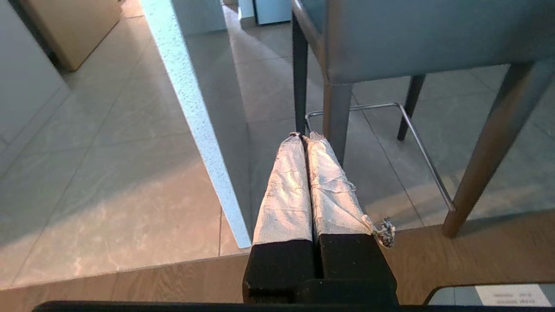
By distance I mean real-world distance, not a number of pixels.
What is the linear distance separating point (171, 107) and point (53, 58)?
1059 mm

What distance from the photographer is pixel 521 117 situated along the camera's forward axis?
50.3 centimetres

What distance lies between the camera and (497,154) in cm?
56.7

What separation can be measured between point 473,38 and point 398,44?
10.7 cm

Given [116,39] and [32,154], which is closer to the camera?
[32,154]

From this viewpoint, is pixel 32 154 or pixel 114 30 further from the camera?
pixel 114 30

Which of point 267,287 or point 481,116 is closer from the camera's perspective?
point 267,287

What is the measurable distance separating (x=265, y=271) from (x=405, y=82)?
58.85 inches

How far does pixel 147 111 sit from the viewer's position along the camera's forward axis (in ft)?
4.641

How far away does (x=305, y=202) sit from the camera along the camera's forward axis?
91mm

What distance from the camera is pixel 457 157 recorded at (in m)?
1.006

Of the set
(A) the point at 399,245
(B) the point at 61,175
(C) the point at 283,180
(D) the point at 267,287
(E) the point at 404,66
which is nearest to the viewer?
(D) the point at 267,287

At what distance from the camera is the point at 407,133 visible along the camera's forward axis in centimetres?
111.1

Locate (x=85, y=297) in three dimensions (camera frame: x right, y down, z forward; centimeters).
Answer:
(-54.8, 39.4, 78.2)

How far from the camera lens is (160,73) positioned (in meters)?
1.700

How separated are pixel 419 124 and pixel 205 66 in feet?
3.129

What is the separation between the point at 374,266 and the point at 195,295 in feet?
2.623

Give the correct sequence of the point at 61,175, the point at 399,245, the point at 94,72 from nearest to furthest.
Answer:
the point at 399,245 < the point at 61,175 < the point at 94,72

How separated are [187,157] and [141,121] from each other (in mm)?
395

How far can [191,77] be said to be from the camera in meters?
0.428

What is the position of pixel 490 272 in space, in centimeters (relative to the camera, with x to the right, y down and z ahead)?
(55.1, 29.5, 72.1)

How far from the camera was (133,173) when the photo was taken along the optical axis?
110.0 cm

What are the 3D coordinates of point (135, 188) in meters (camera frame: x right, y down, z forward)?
(-0.536, 0.110, 1.043)
